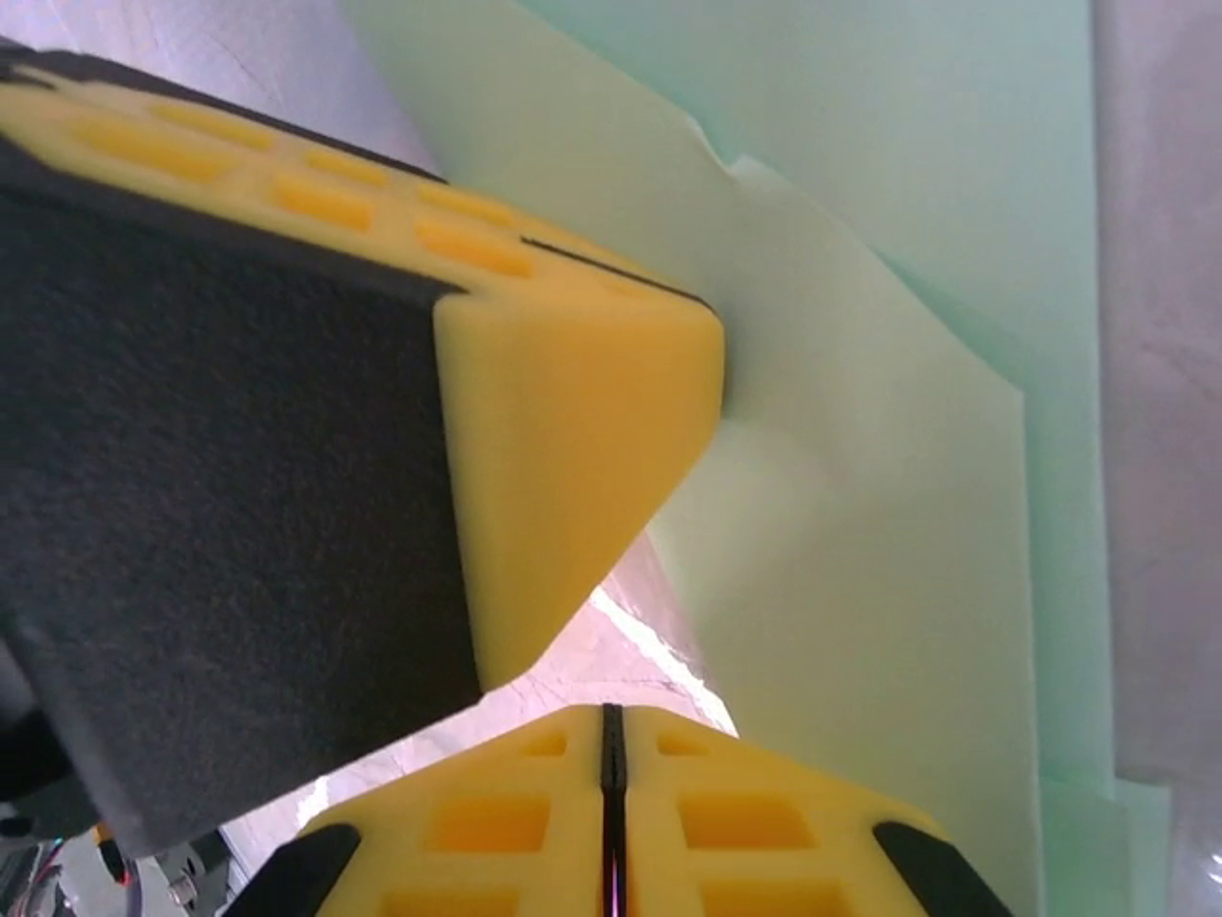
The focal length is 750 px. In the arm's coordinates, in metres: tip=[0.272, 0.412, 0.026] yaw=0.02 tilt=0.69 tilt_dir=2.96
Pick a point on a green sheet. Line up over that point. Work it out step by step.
Green sheet: pixel (842, 539)
Spot straight below the gripper: (679, 687)
Offset right in the image: about 0.022 m
Offset up in the image: about 0.029 m
Image right, in the arm's axes = (cos(yaw), sin(yaw)) = (cos(0.02), sin(0.02)) = (1.000, 0.020)
Image up, in the arm's axes = (-sin(yaw), cos(yaw)) = (-0.020, 1.000)
Move = offset right * image right + offset up * image up = 0.022 * (1.000, 0.020) + 0.029 * (-0.020, 1.000) = (0.021, 0.029) m
New position = tip + move = (0.272, 0.412) + (0.021, 0.029) = (0.293, 0.441) m
Length of the move = sqrt(0.021^2 + 0.029^2) = 0.036 m
Already lined up (within 0.02 m)? 0.036 >= 0.02, so no
